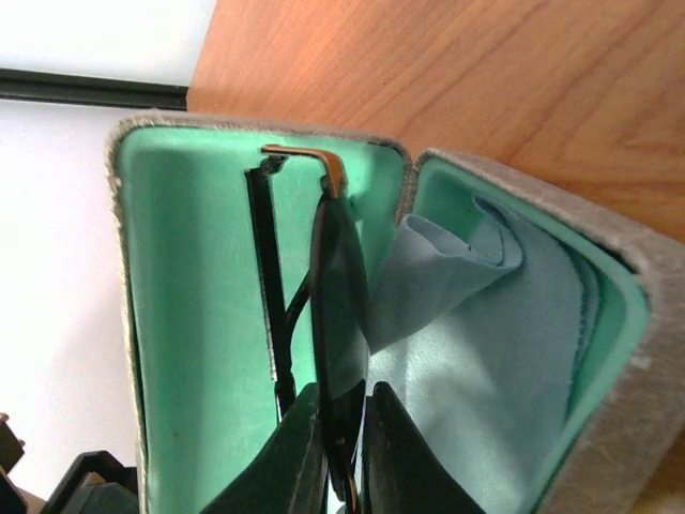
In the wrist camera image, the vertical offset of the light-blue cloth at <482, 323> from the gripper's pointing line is two centimetres up.
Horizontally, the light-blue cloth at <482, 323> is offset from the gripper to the right.
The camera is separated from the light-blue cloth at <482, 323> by nine centimetres.
